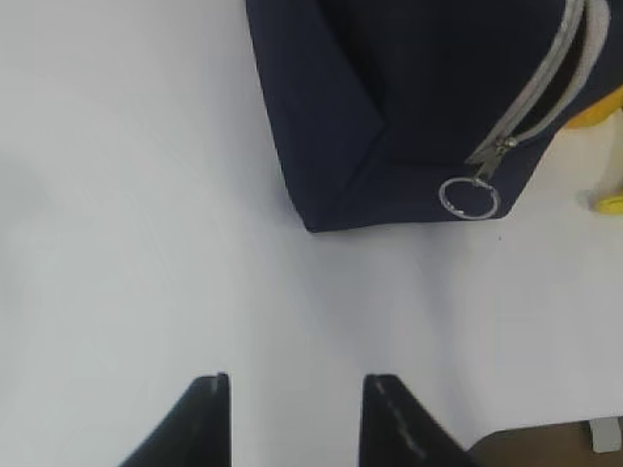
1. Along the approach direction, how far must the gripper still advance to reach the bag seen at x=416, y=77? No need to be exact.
Counting only the direction the gripper points, the bag seen at x=416, y=77 is ahead of the jaw tips by 177 mm.
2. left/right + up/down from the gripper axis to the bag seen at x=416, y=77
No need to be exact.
The sideways and vertical offset from the gripper's axis to the bag seen at x=416, y=77 is 51 mm right and 44 mm up.
